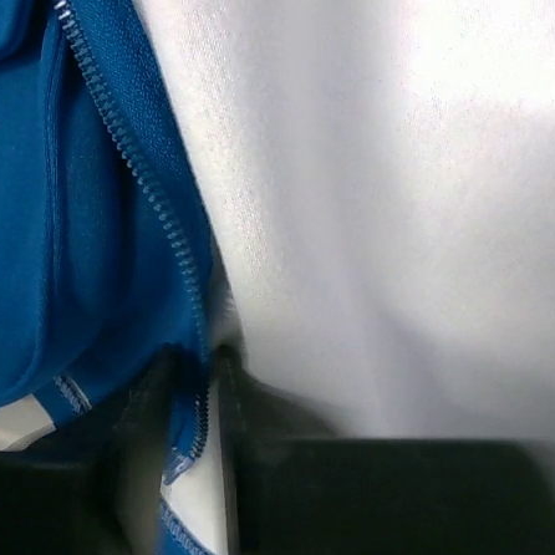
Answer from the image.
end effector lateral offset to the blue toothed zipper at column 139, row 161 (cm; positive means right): -1.2
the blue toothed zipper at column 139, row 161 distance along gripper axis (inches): 0.8
